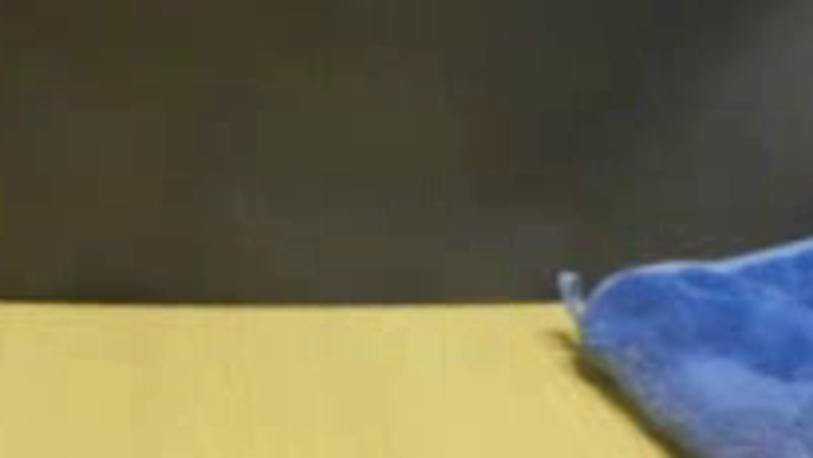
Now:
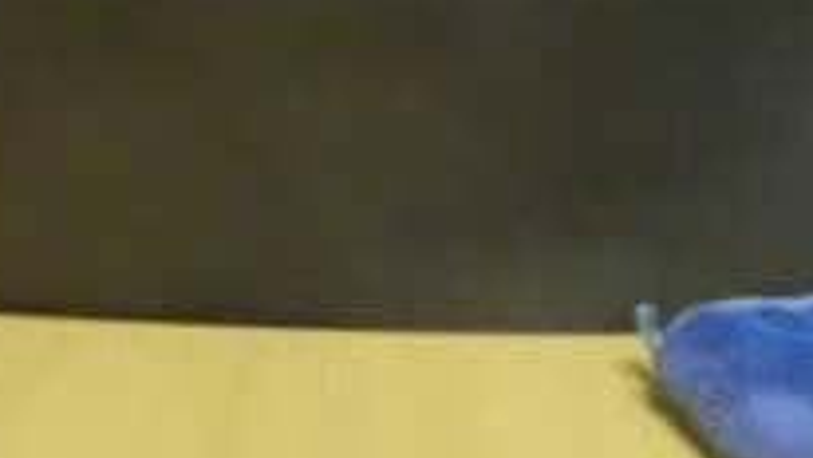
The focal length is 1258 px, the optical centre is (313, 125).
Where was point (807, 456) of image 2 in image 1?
[745, 419]
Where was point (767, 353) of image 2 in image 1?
[695, 317]
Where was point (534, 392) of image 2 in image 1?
[457, 364]
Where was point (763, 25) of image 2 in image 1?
out of view
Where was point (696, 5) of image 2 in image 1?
out of view
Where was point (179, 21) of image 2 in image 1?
out of view
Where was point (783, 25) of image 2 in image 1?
out of view
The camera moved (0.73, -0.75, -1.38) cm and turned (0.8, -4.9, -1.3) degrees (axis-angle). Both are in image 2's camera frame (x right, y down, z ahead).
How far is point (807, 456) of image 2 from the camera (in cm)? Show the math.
Match in image 1: (745, 419)
Lens distortion: too large to triangulate
Depth: about 42.3 cm
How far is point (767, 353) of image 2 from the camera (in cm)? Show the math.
Match in image 1: (695, 317)
Lens distortion: too large to triangulate
Depth: about 50.2 cm
